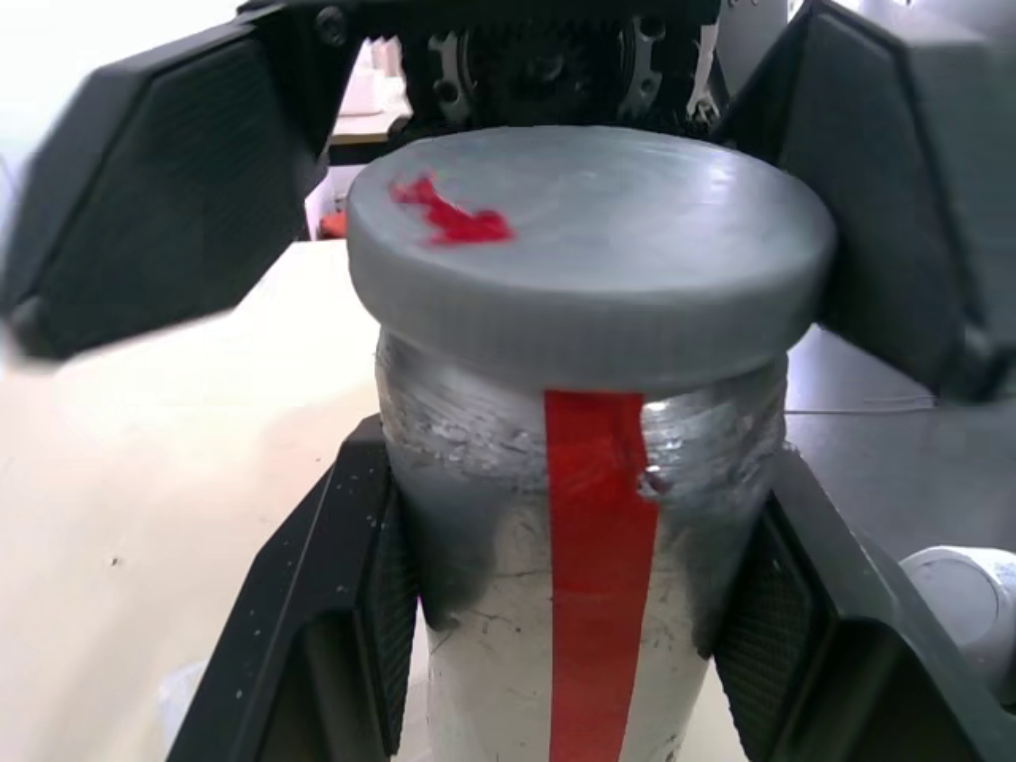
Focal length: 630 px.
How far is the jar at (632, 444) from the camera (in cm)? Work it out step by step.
Physical size ≈ 4.0 cm
Edges: (388, 444), (780, 444)
Apparent size = 780 - 388 = 392 px
Distance = focal length × physical size / apparent size = 630 × 4.0 / 392 = 6.4 cm
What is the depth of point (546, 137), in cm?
7.4
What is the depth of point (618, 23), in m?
0.10
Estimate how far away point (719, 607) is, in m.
0.07
